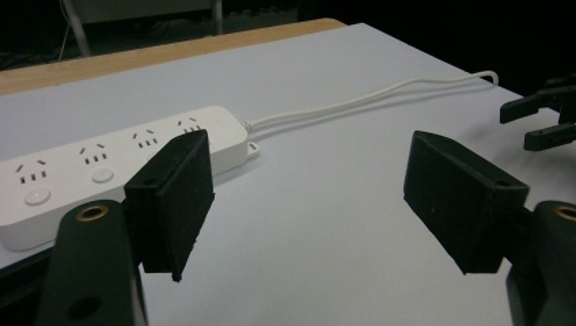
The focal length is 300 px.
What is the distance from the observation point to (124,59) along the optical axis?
455mm

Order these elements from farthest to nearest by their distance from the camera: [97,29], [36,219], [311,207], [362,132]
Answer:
[97,29], [362,132], [311,207], [36,219]

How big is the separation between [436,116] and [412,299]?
293mm

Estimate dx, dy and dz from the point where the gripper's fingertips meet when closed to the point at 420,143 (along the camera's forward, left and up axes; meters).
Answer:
(-0.008, -0.040, 0.002)

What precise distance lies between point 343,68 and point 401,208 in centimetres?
29.6

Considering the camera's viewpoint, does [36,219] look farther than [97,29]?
No

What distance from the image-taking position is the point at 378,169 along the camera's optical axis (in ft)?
1.077

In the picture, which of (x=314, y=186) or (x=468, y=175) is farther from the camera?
(x=314, y=186)

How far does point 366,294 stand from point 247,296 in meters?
0.089

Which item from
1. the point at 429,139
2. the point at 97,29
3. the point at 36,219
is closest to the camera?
the point at 429,139

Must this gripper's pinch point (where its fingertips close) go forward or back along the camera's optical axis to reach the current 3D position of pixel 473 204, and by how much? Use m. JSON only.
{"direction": "back", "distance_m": 0.030}

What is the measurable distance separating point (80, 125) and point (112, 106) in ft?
0.140

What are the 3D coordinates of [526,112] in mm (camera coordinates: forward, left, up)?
(344, -280, 60)

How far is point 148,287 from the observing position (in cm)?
20.6

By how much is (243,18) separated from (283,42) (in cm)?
206.3

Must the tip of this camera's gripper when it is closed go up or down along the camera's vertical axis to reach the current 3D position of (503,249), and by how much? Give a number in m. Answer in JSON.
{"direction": "down", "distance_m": 0.027}

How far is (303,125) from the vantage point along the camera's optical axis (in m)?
0.368

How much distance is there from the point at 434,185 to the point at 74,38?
2141mm

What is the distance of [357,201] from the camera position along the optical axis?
0.289 meters

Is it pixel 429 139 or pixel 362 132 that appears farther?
pixel 362 132

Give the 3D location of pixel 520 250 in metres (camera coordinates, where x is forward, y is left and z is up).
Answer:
(0.071, -0.057, -0.021)

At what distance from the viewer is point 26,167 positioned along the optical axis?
223 mm

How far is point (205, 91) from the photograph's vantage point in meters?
0.389

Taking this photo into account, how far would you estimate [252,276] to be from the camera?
0.728 ft

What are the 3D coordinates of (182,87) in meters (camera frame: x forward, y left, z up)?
(0.387, 0.139, 0.100)

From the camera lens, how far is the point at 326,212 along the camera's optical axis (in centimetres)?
27.5

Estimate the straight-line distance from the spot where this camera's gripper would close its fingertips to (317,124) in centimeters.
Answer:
27.2
